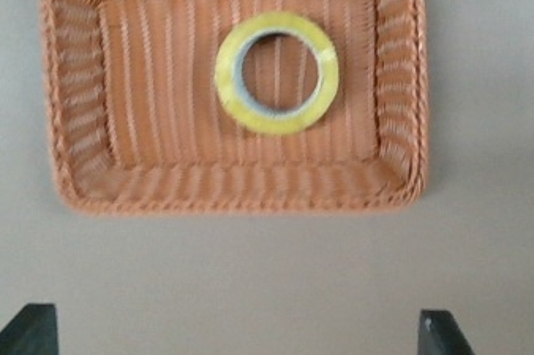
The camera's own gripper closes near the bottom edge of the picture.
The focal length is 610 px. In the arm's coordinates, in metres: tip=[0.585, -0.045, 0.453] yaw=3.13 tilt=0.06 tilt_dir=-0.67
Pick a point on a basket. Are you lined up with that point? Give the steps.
Basket: pixel (234, 202)
Where the gripper would land: (291, 152)
Offset right in the picture ≈ -0.052 m
Offset up in the picture ≈ -0.041 m
Picture right, in the arm's axes = (cos(yaw), sin(yaw)) = (cos(3.13), sin(3.13)) = (-1.000, 0.012)
Picture up, in the arm's axes = (-sin(yaw), cos(yaw)) = (-0.012, -1.000)
Move = offset right * picture right + offset up * picture up = -0.052 * (-1.000, 0.012) + (-0.041) * (-0.012, -1.000) = (0.052, 0.040) m
New position = tip + move = (0.585, -0.045) + (0.052, 0.040) = (0.637, -0.005) m
Length of the move = sqrt(0.052^2 + 0.040^2) = 0.066 m
Lined up (within 0.02 m)? 0.066 >= 0.02, so no
